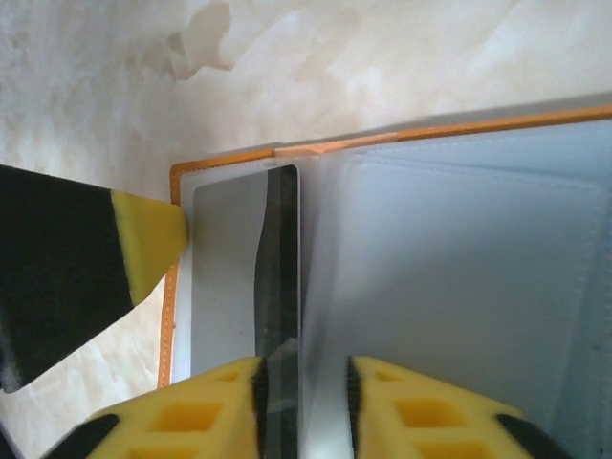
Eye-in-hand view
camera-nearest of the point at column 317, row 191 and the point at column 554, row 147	the point at column 554, row 147
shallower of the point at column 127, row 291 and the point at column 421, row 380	the point at column 421, row 380
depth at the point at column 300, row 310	11.6 cm
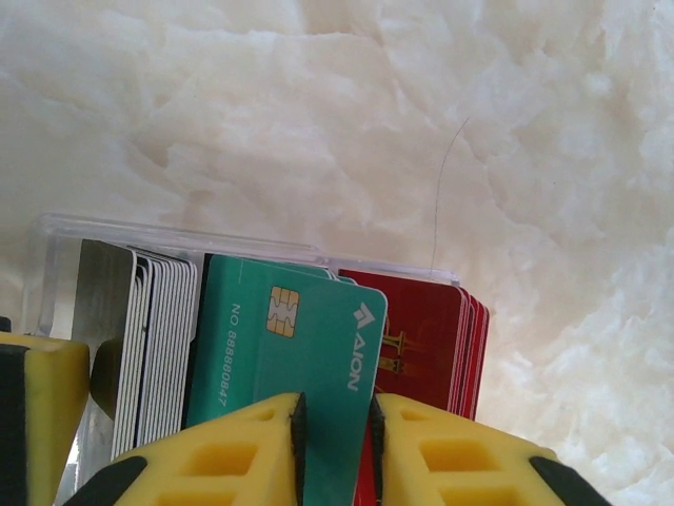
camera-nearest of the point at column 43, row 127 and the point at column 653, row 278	the point at column 43, row 127
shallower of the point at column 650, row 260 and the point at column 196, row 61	the point at column 196, row 61
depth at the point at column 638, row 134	21.8 cm
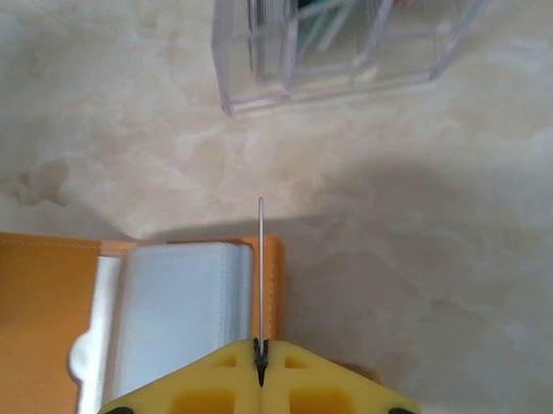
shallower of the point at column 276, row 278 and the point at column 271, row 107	the point at column 276, row 278
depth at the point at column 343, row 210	16.5 cm
